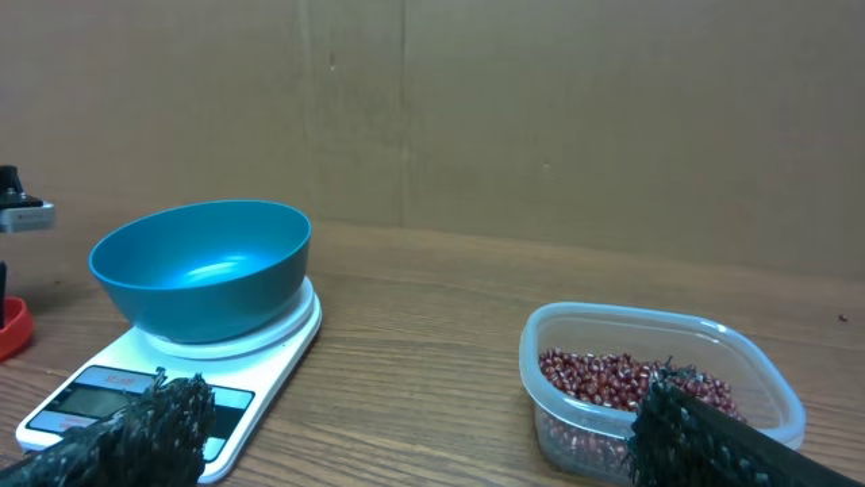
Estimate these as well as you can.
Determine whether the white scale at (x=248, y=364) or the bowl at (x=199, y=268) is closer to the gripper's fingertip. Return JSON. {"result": "white scale"}
